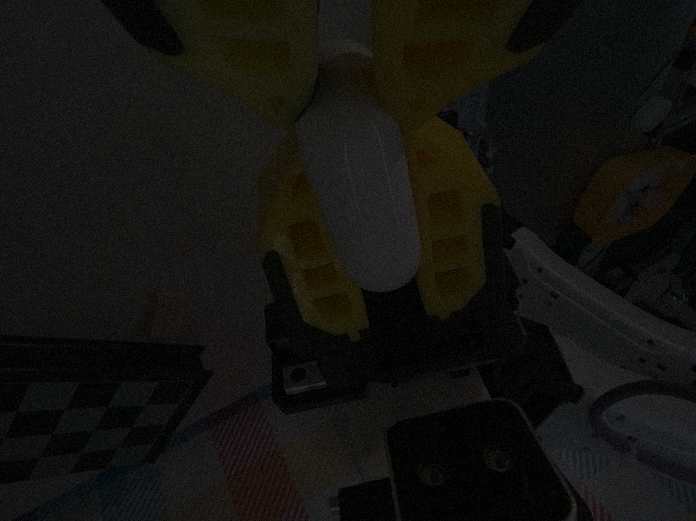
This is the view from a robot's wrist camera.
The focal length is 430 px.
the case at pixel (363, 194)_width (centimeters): 2
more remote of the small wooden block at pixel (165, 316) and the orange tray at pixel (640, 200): orange tray
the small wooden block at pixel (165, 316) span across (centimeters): 3
